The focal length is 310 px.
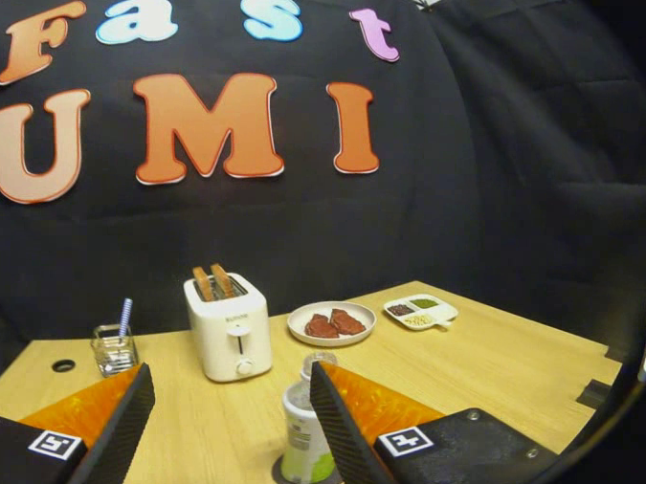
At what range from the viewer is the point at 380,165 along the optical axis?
95.3cm

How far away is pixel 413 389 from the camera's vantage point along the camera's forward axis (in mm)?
456

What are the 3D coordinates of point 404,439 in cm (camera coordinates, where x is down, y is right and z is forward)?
(6.6, 3.0, 7.4)

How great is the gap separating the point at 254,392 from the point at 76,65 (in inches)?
36.68

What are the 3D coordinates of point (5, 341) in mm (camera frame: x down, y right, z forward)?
(316, -788, 454)

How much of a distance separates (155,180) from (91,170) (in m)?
0.16

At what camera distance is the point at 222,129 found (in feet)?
2.25

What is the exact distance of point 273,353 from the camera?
570 millimetres

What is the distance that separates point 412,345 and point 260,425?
35.1cm

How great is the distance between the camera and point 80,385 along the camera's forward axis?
37.9cm

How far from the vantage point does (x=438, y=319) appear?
696mm

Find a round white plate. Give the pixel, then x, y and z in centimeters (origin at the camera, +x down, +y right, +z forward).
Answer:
(300,322), at (21.0, -4.3, 69.6)

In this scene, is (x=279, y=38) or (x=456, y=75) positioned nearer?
(x=279, y=38)

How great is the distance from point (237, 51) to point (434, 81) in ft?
2.78

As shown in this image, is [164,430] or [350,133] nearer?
[164,430]

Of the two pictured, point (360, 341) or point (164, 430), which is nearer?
point (164, 430)

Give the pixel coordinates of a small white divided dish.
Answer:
[421,312]

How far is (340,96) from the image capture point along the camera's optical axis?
85.8 centimetres

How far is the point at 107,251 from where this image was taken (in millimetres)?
584
